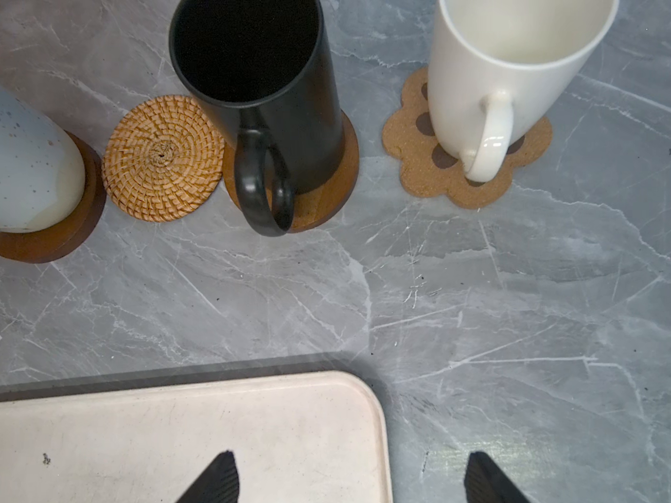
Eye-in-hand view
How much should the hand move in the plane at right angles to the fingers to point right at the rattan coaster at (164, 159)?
left: 16.5cm, then up: 5.3cm

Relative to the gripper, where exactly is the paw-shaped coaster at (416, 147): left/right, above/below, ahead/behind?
right: 4.3cm, then up: 6.4cm, then forward: 21.2cm

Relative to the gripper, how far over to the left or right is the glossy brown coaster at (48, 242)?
left: 25.2cm

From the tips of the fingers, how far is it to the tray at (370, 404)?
~13.4cm

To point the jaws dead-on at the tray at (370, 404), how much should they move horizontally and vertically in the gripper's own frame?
right: 0.7cm, then down: 8.2cm

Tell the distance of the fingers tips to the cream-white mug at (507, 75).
~16.9cm

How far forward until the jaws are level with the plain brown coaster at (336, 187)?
~19.4cm

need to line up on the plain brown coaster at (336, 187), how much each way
left: 1.9cm, then up: 3.8cm

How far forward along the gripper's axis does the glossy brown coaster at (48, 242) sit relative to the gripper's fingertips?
~18.5cm

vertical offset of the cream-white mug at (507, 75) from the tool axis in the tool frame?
up: 10.2cm

